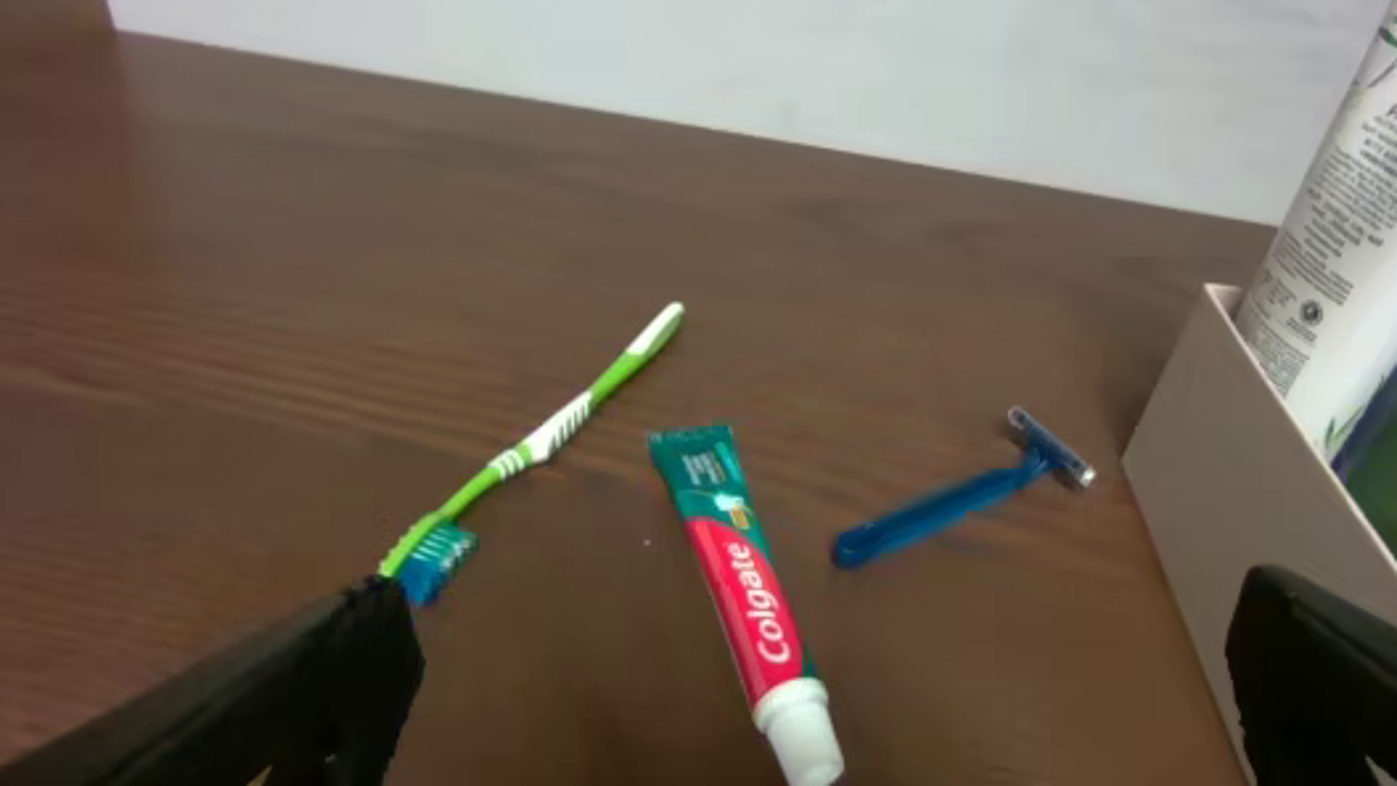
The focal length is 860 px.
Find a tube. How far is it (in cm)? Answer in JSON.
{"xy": [694, 453], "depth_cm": 32.4}
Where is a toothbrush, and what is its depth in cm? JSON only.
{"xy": [435, 546], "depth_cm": 27.7}
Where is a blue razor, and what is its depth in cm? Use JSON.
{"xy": [935, 512], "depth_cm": 32.3}
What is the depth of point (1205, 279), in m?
0.526
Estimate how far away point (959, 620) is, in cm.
29.2
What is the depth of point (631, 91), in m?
0.603
